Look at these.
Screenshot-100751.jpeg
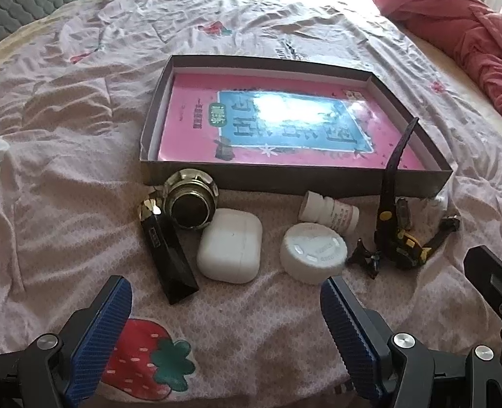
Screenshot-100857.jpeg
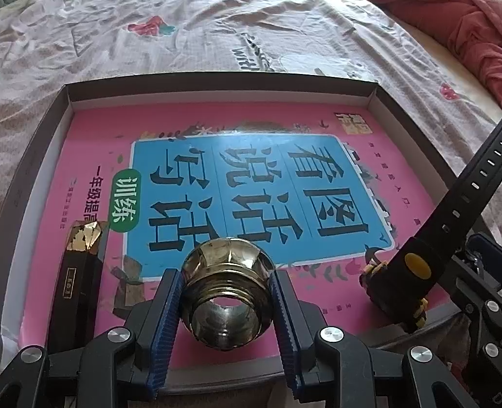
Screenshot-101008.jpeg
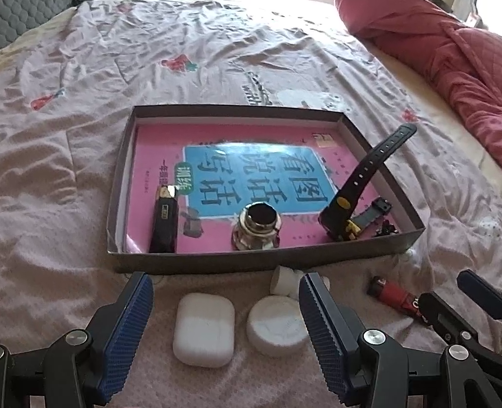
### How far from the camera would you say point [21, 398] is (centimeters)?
Looks like 5.2 cm.

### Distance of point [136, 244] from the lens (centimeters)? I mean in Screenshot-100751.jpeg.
Close to 19.9 cm.

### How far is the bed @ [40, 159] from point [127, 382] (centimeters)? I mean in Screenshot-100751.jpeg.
Estimated: 21.4 cm.

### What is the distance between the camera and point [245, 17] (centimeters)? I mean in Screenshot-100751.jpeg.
Point [245, 17] sits about 58.9 cm away.

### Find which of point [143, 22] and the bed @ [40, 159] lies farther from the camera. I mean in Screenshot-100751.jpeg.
Point [143, 22], it's more distant.

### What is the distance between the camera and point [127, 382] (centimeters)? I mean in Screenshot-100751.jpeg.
It's 15.5 cm away.

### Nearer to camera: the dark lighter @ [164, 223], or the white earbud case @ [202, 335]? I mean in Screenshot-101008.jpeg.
It's the white earbud case.

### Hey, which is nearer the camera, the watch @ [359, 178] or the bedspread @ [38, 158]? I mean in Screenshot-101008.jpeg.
The watch is closer to the camera.

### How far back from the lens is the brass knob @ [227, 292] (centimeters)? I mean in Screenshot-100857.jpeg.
Approximately 10.3 cm.

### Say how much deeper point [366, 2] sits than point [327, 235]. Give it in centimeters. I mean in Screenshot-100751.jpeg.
Point [366, 2] sits 84.1 cm further back.

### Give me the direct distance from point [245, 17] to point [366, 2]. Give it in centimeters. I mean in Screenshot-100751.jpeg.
That's roughly 87.1 cm.

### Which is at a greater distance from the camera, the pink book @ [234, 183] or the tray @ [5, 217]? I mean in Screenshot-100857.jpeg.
The pink book, by depth.

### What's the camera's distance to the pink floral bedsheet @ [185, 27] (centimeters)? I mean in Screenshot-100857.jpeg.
Looks like 38.0 cm.

